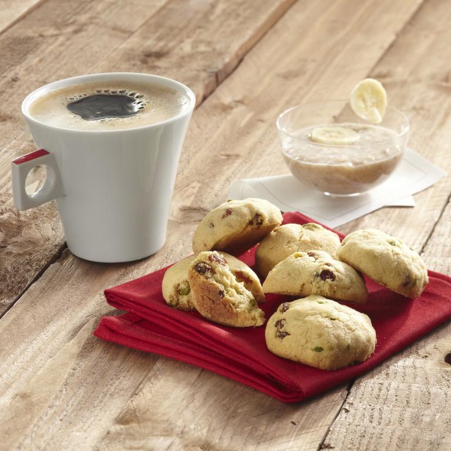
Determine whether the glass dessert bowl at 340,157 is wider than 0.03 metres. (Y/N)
Y
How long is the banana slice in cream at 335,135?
0.031 metres
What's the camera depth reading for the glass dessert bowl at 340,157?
0.677 metres
